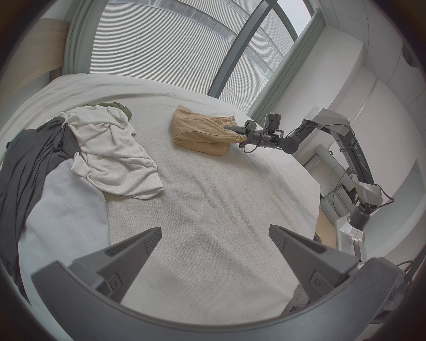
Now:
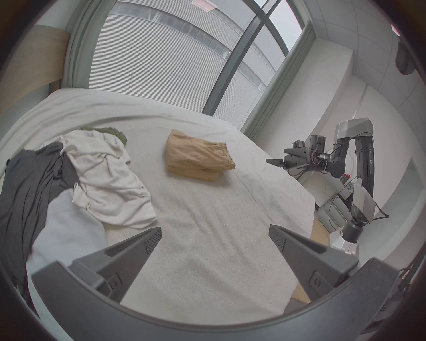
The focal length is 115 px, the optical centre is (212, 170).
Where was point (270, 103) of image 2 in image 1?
[277, 88]
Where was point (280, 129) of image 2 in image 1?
[287, 115]
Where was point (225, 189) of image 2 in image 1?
[233, 165]
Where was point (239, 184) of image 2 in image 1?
[248, 162]
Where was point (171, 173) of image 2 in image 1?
[178, 145]
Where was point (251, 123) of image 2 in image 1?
[257, 108]
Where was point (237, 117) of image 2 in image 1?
[242, 101]
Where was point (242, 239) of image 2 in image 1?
[253, 216]
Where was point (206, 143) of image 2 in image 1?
[213, 117]
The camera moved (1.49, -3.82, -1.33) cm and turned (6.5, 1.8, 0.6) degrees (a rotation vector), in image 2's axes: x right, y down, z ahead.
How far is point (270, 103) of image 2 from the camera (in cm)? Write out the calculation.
Match in image 1: (277, 88)
Lens distortion: too large to triangulate
Estimated depth: about 161.1 cm
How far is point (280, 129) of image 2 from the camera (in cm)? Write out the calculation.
Match in image 1: (287, 115)
Lens distortion: too large to triangulate
Estimated depth: about 173.2 cm
